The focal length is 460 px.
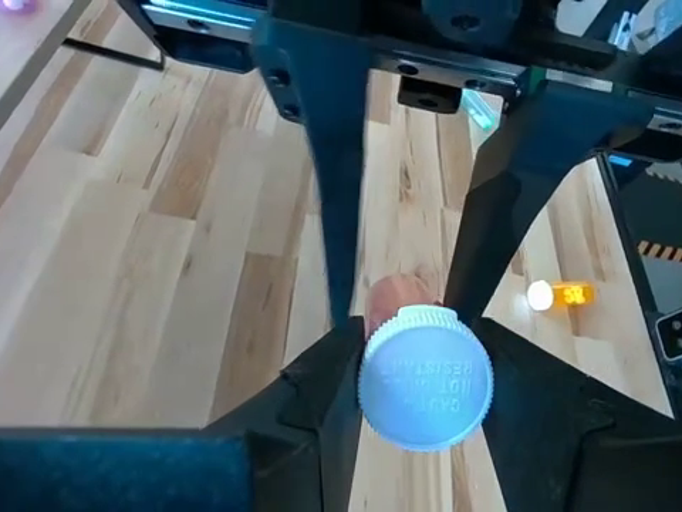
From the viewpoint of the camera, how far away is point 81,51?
0.46 meters

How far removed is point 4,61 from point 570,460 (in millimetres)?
299

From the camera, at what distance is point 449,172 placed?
1.617 ft

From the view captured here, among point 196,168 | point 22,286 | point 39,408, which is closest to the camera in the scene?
point 39,408

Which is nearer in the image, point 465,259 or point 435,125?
point 465,259

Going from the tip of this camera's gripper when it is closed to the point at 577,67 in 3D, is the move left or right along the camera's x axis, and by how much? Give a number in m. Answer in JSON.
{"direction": "right", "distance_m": 0.049}

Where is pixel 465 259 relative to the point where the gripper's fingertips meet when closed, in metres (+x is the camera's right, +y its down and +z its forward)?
(0.019, -0.019, 0.033)

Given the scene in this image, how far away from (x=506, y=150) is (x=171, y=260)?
30.0 centimetres

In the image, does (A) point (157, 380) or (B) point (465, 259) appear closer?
(B) point (465, 259)

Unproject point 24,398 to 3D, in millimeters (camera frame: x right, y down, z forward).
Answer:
(-196, 89, 303)

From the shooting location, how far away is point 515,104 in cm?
13.4

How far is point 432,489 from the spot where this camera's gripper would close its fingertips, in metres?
0.27

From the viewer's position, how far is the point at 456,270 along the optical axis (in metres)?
0.14

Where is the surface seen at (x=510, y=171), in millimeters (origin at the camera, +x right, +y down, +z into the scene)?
(50, -25, 133)

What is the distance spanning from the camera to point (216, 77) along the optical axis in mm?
486

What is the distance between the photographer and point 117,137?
41.9 cm

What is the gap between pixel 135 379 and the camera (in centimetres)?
32.1

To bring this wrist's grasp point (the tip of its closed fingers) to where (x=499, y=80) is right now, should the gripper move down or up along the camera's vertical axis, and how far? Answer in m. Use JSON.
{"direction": "up", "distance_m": 0.072}

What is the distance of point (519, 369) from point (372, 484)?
11.00 inches

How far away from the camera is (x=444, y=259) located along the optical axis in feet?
1.41

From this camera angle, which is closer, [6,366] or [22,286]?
[6,366]

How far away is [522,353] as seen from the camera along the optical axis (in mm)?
81

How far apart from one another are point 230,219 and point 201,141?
3.53 inches

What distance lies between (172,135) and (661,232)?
1.99 meters

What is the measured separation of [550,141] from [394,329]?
0.273 feet

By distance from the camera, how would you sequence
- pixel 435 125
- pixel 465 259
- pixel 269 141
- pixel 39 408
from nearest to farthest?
pixel 465 259
pixel 39 408
pixel 269 141
pixel 435 125

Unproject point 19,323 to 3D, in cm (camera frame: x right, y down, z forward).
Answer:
(-21.3, 4.5, 32.4)
